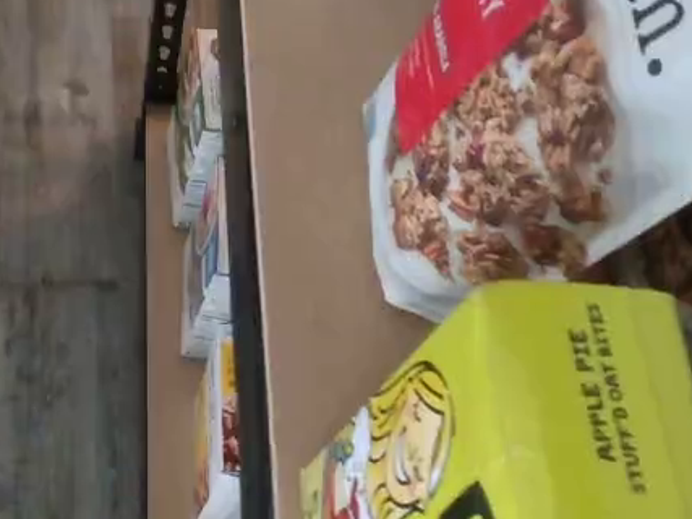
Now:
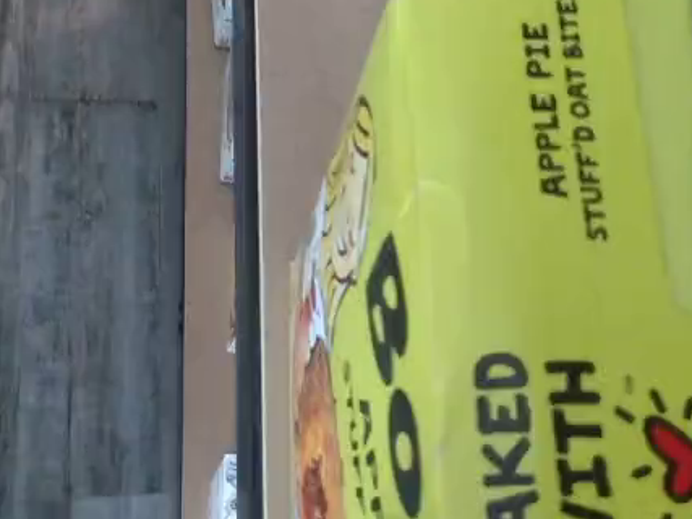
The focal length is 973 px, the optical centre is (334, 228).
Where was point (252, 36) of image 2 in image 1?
[252, 265]
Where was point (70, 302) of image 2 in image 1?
[32, 485]
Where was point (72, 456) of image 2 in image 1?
out of view
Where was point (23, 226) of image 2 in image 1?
out of view
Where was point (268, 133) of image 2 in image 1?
[275, 356]
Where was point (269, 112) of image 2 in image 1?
[275, 337]
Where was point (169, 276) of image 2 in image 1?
[130, 454]
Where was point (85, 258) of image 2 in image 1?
[46, 440]
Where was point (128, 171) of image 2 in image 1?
[89, 350]
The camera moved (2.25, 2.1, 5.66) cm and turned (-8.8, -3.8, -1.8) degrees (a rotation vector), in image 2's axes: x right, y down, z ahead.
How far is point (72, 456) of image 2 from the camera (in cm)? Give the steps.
Match in image 1: out of view, so can't triangulate
Depth ≈ 95.6 cm
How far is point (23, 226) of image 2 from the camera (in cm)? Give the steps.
Match in image 1: out of view, so can't triangulate
Depth ≈ 102.9 cm
